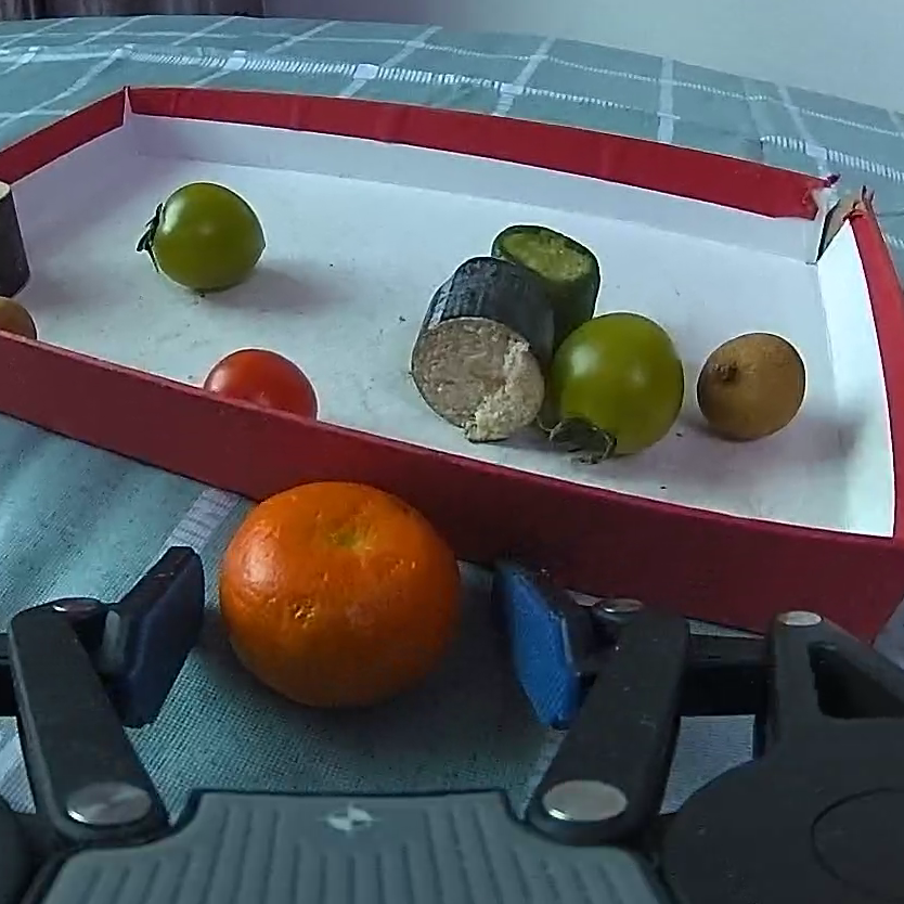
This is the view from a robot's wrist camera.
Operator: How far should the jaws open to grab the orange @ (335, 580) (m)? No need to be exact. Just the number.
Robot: 0.04
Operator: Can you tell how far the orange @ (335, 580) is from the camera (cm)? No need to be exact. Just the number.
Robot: 12
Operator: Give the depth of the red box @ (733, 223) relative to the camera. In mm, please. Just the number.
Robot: 284
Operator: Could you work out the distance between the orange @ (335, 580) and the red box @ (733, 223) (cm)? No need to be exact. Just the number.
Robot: 24
